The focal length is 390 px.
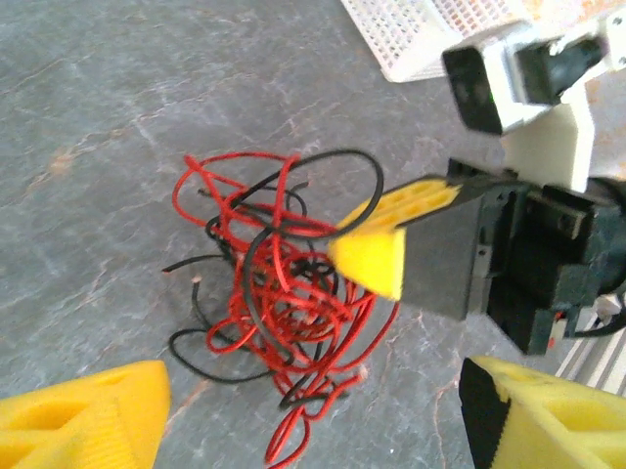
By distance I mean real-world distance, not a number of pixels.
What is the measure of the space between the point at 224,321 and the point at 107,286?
0.244 feet

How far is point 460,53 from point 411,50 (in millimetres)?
291

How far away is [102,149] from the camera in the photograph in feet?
0.86

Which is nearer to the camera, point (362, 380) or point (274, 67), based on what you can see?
point (362, 380)

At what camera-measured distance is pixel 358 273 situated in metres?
0.18

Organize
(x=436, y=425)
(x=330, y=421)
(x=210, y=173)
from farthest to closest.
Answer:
1. (x=436, y=425)
2. (x=210, y=173)
3. (x=330, y=421)

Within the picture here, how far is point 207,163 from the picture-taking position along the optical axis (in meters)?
0.30

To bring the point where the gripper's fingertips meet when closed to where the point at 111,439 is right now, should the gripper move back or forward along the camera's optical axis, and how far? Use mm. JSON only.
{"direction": "back", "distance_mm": 23}

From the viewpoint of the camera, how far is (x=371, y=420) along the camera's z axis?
28.9 cm

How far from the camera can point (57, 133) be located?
251 millimetres

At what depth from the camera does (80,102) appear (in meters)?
0.27

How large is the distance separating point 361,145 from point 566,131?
0.26 metres

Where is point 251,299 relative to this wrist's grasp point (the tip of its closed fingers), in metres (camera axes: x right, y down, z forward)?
(-0.027, -0.005, 0.084)

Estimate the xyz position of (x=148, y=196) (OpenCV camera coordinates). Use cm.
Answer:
(-11.1, -2.7, 26.7)

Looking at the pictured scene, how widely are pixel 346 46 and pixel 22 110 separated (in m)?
0.35

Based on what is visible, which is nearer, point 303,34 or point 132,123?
point 132,123

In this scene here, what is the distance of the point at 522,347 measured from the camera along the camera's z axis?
0.531 feet

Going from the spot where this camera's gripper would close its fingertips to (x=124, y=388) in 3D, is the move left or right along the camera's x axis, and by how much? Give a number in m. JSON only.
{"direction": "left", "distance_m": 0.038}

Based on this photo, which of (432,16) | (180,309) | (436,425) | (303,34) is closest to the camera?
(180,309)

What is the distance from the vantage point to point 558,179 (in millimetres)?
169

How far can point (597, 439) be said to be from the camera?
0.189 feet

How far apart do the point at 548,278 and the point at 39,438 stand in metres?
0.17

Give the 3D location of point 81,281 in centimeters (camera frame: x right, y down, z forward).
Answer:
(-13.5, 2.8, 22.7)

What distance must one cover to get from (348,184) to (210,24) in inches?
7.83

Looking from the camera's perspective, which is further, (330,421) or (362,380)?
(362,380)

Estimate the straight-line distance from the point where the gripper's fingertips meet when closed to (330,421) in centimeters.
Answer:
20.5

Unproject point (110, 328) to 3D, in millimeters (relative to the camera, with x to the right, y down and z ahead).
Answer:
(-117, 55, 225)
